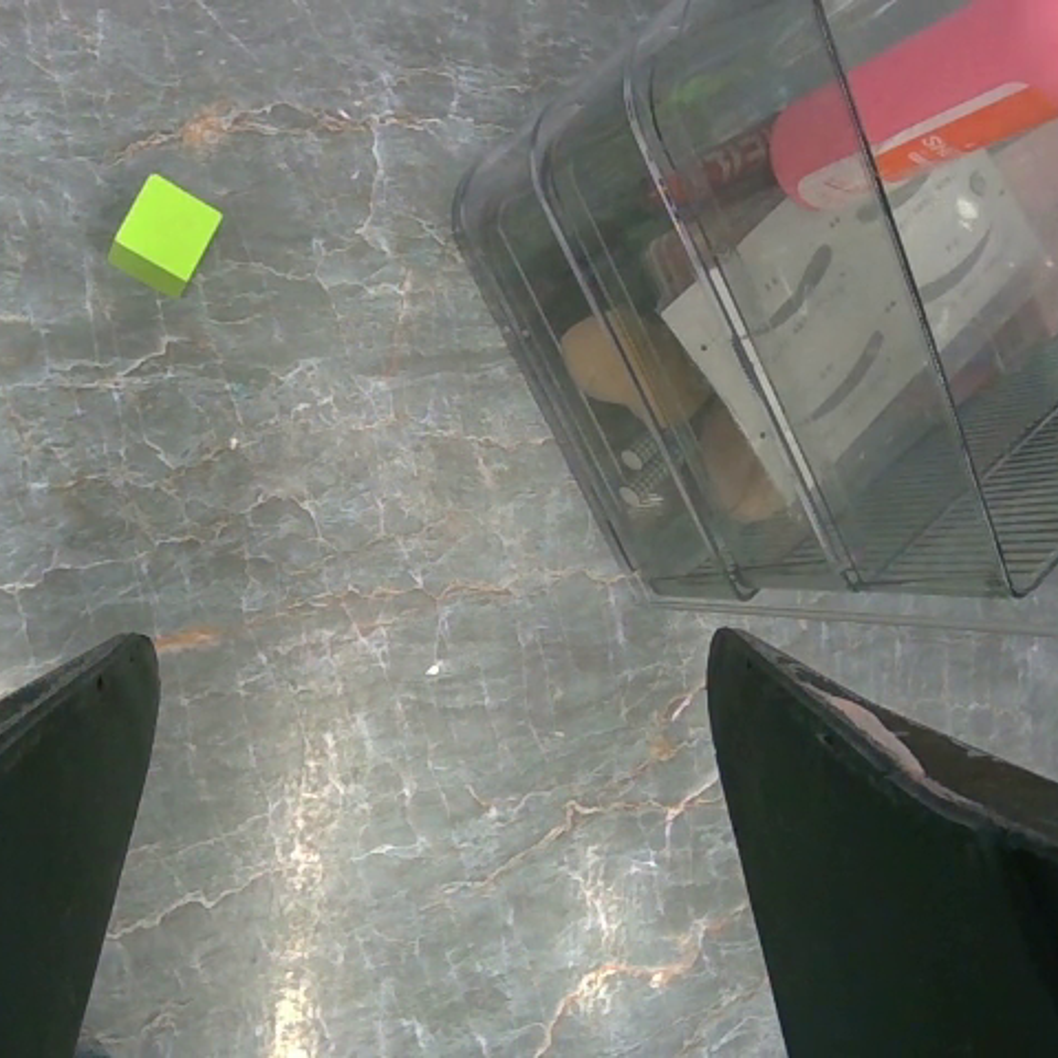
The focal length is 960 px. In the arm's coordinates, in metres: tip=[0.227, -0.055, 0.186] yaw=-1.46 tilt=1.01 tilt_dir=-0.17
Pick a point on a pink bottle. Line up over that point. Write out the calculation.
Pink bottle: pixel (1012, 60)
Going straight down, the gripper lands at: (212, 624)
Offset right in the picture ≈ 0.155 m
Offset up in the picture ≈ 0.136 m
Picture right, in the arm's axes = (cos(yaw), sin(yaw)) = (cos(-1.46), sin(-1.46)) = (0.111, -0.994)
Picture up, in the arm's axes = (-sin(yaw), cos(yaw)) = (0.994, 0.111)
Move = offset right × picture right + offset up × picture up = 0.155 × (0.111, -0.994) + 0.136 × (0.994, 0.111) = (0.152, -0.139) m
Target = tip + move = (0.227, -0.055) + (0.152, -0.139) = (0.379, -0.194) m
Distance to move = √(0.152² + (-0.139)²) = 0.206 m
Already lined up (within 0.02 m)? 0.206 ≥ 0.02, so no
